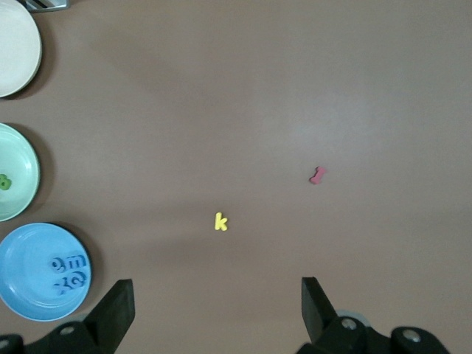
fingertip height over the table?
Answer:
391 mm
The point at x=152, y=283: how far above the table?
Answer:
0 mm
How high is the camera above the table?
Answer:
550 mm
